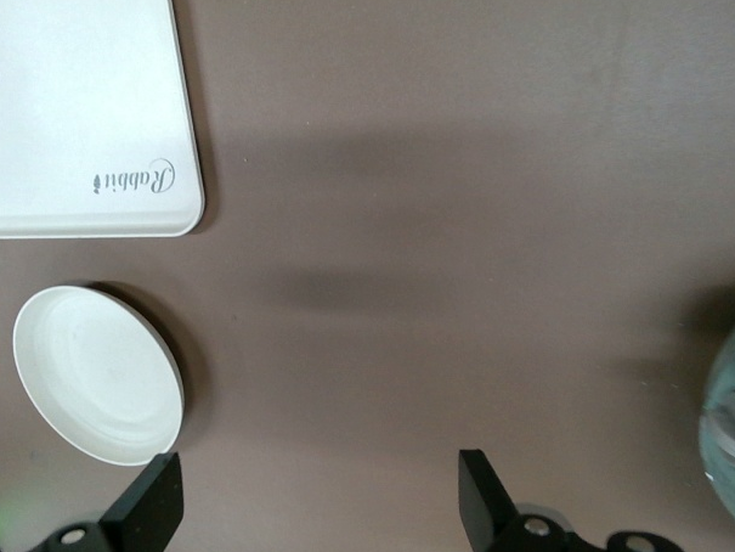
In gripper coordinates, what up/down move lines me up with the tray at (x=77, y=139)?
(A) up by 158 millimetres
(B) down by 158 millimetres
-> (A)
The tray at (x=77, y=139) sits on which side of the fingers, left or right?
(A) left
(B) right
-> (A)
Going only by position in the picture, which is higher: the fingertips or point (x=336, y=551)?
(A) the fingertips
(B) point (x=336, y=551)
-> (A)
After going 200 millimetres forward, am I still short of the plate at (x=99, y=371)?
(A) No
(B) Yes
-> (B)
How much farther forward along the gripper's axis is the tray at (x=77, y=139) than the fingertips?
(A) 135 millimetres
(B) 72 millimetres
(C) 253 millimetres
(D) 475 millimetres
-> (C)
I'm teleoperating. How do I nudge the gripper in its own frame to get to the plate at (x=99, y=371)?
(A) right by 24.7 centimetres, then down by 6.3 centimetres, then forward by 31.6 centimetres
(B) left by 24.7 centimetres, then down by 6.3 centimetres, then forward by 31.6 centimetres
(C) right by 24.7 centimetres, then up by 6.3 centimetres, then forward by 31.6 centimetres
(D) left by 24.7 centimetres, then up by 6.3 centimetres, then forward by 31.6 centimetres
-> (B)
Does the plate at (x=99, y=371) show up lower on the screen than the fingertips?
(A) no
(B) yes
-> (A)
